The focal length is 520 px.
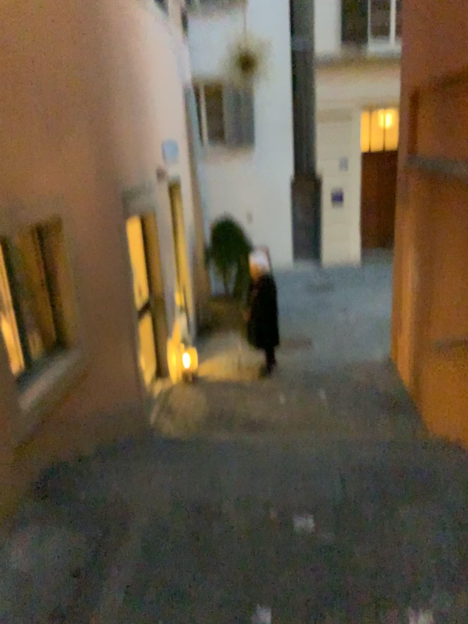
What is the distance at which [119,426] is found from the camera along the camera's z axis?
4.47 meters

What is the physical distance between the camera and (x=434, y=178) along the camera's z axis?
4551 millimetres

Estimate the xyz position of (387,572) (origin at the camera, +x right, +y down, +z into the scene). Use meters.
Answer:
(0.65, 1.12, 2.19)

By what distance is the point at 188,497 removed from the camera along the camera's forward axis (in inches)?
110

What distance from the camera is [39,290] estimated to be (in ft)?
11.2

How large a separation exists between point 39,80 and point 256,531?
2.82 meters

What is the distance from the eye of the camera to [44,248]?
344cm

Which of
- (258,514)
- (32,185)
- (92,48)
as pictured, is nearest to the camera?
(258,514)

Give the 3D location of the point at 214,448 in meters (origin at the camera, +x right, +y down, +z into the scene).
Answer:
(-0.12, 0.93, 3.39)

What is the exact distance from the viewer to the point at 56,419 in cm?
325

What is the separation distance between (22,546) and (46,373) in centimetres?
102

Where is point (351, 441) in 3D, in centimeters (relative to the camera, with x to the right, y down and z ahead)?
(76, 88, 338)

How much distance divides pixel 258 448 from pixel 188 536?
97cm

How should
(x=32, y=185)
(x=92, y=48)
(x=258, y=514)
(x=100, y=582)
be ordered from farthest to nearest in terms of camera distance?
(x=92, y=48) → (x=32, y=185) → (x=258, y=514) → (x=100, y=582)

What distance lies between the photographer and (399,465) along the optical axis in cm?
294

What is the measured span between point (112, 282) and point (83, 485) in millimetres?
1953

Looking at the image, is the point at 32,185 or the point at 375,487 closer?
the point at 375,487

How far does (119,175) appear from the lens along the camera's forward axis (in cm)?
474

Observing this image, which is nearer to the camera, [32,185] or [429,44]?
[32,185]

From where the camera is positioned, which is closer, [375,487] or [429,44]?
[375,487]

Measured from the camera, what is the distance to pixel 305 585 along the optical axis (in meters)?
2.15

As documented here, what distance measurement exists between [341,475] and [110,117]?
11.3ft

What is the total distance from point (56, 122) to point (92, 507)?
2366mm
